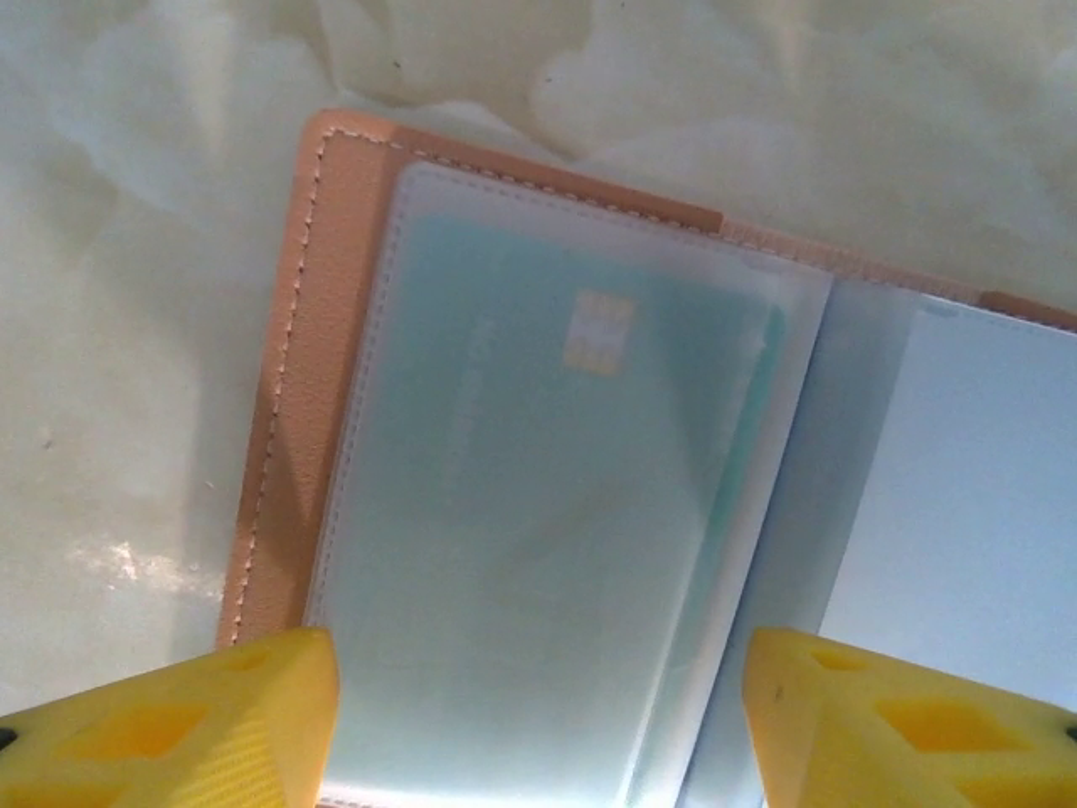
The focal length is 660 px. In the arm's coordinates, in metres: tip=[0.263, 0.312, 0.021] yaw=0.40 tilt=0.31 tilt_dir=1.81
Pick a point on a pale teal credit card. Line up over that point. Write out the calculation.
Pale teal credit card: pixel (556, 472)
Spot straight below the gripper: (540, 641)
Offset right in the picture ≈ 0.002 m
Offset up in the picture ≈ 0.025 m
Picture right, in the arm's axes = (cos(yaw), sin(yaw)) = (cos(0.40), sin(0.40)) = (0.921, 0.389)
Picture up, in the arm's axes = (-sin(yaw), cos(yaw)) = (-0.389, 0.921)
Move = offset right × picture right + offset up × picture up = 0.002 × (0.921, 0.389) + 0.025 × (-0.389, 0.921) = (-0.008, 0.024) m
Target = tip + move = (0.263, 0.312) + (-0.008, 0.024) = (0.255, 0.336) m
Length of the move = √((-0.008)² + 0.024²) = 0.025 m
Already lined up (within 0.02 m)? 0.025 ≥ 0.02, so no
